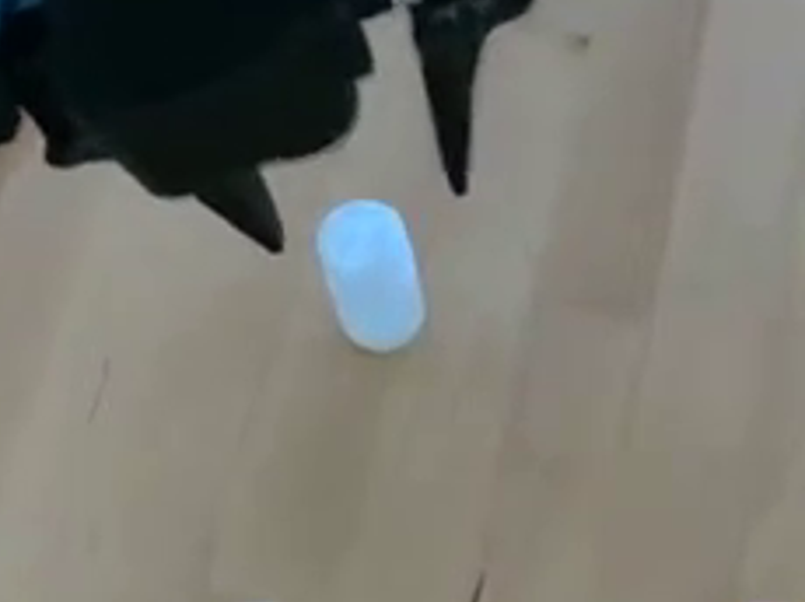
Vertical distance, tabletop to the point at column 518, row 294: 0.0 centimetres
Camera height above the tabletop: 40.4 centimetres
